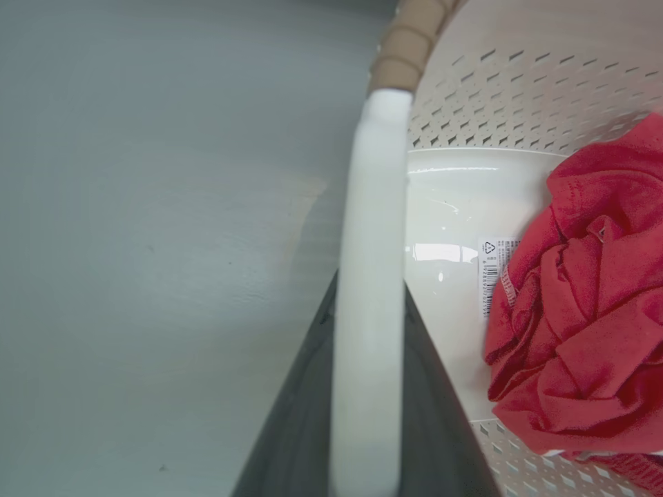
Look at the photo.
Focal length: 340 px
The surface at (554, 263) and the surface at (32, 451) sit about 295 mm from each other.
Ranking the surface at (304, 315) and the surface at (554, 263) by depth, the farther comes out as the surface at (304, 315).
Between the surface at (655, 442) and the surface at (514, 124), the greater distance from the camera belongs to the surface at (514, 124).
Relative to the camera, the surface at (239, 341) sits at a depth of 199 mm.
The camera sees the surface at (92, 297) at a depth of 191 mm.
